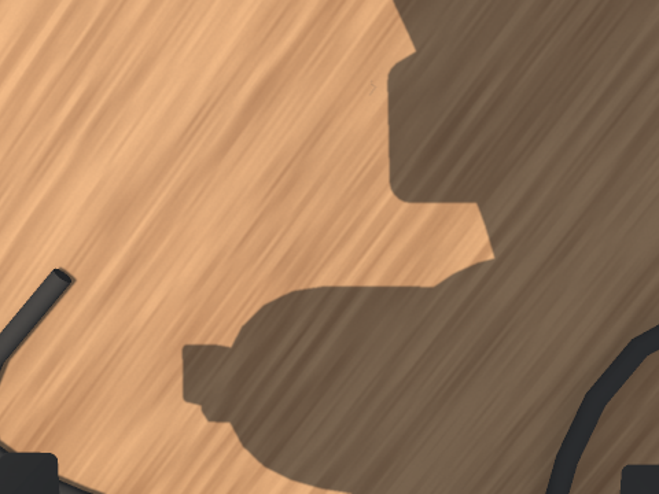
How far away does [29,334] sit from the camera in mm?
201

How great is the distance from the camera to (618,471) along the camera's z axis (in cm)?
21.1

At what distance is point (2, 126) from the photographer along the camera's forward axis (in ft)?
0.637

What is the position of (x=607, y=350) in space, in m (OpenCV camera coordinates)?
(0.077, 0.029, 0.206)

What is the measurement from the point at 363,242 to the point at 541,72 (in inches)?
2.55

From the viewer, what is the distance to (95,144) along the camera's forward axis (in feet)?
0.641

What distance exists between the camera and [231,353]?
0.204 m

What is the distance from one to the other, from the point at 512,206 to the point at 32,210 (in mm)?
130

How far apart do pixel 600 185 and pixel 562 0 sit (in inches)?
1.96

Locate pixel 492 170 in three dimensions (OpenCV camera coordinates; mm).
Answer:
(44, -20, 199)

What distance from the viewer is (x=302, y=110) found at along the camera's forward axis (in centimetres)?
19.6

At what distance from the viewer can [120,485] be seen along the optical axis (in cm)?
20.8

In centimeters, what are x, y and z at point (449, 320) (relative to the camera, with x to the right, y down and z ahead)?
(3.3, 2.0, 20.4)

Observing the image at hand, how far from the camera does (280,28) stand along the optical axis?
193mm

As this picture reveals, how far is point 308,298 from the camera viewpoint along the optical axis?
0.202 m

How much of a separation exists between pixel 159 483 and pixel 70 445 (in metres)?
0.027
